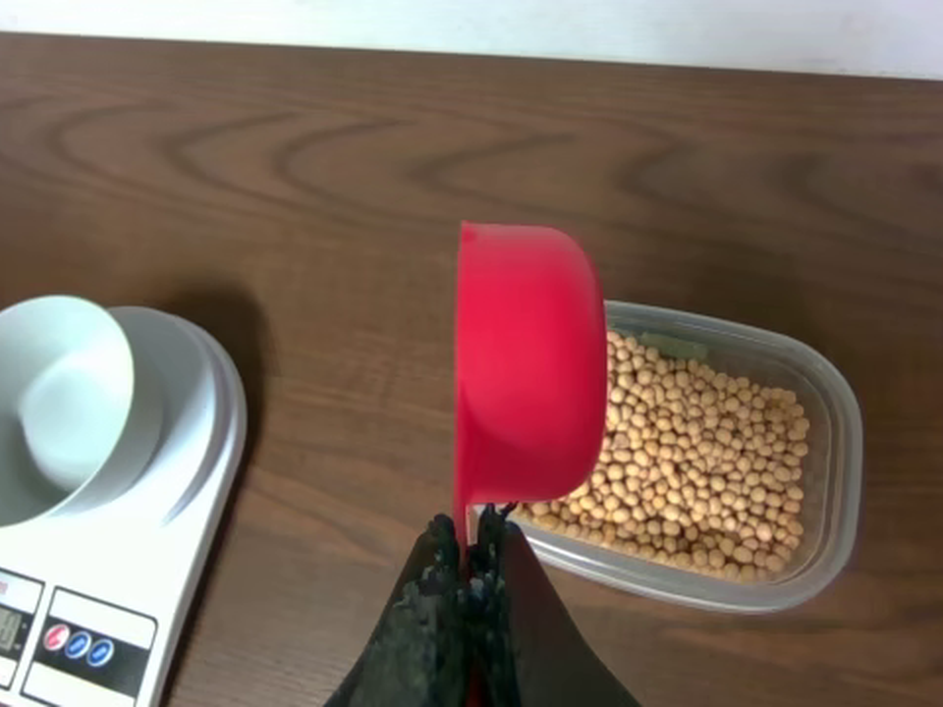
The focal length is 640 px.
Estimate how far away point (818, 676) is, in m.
0.287
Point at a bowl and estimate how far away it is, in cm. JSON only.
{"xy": [40, 405], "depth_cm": 36.1}
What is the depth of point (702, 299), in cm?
36.2
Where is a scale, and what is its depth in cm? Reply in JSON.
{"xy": [57, 598], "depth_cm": 33.8}
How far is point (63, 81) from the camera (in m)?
0.522
